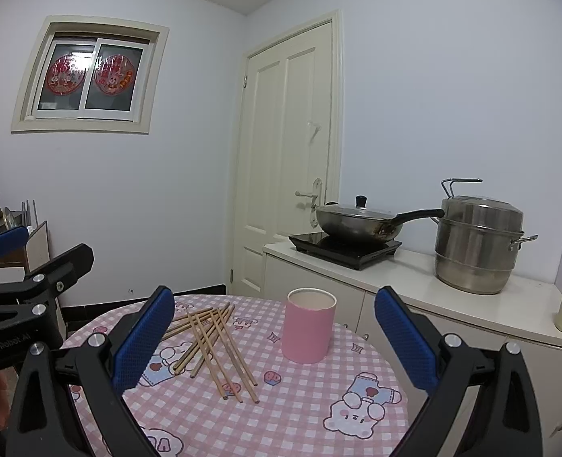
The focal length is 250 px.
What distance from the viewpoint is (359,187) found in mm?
1089

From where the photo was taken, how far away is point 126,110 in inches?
52.02

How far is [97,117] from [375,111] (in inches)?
65.72

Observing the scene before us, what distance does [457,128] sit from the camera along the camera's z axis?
72.7cm

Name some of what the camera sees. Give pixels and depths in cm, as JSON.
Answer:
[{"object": "white counter", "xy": [456, 297], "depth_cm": 47.5}, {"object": "steel steamer pot", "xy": [476, 244], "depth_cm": 46.7}, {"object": "pink cylindrical cup", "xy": [307, 331], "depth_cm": 35.3}, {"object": "closed door", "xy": [287, 155], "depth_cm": 141.5}, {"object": "lidded wok", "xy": [359, 224], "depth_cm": 71.3}]

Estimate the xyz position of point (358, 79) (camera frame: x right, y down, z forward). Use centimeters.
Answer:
(38.7, -72.0, 101.7)

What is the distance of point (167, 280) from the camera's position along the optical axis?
1675mm

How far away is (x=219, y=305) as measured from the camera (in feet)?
1.772

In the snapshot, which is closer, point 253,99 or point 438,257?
point 438,257

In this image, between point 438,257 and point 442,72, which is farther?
point 442,72

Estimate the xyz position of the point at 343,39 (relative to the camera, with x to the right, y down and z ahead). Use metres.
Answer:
(0.351, -1.011, 1.029)

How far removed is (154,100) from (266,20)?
3.568ft

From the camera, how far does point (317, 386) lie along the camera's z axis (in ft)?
1.020

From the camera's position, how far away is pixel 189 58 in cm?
143.9

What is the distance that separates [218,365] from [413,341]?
346mm

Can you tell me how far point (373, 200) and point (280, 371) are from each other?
87.9 cm

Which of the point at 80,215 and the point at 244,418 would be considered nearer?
the point at 244,418

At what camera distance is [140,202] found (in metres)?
1.458
